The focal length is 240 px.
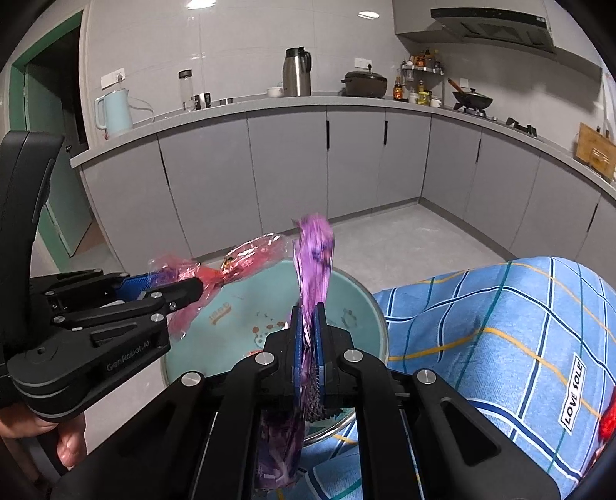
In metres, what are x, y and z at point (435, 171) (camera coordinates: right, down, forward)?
(0.942, -0.584, 1.462)

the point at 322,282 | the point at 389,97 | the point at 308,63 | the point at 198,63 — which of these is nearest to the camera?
the point at 322,282

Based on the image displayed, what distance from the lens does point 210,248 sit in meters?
1.179

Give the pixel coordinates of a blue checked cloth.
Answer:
(501, 327)

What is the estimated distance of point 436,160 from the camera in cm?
141.9

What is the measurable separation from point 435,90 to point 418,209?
4.052 ft

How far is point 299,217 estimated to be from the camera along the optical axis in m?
1.321

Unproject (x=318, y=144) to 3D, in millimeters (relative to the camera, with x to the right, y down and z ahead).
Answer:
(70, -542, 1110)

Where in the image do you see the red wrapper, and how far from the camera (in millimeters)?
(246, 258), 208 millimeters

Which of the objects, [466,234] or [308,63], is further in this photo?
[466,234]

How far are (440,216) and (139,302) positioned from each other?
72.75 inches

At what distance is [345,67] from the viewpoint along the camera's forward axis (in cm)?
140.3

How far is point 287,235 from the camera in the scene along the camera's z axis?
1361 millimetres

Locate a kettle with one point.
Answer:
(114, 108)

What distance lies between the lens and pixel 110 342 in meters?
0.065

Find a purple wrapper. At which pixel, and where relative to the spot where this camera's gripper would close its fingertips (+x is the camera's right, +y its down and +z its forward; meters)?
(314, 254), offset (0.004, -0.035, 0.009)

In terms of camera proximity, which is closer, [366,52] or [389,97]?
[366,52]

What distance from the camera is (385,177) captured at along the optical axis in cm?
142.3

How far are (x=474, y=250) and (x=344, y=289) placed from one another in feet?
4.601

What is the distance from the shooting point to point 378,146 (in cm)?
126.4

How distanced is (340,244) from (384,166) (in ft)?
1.898
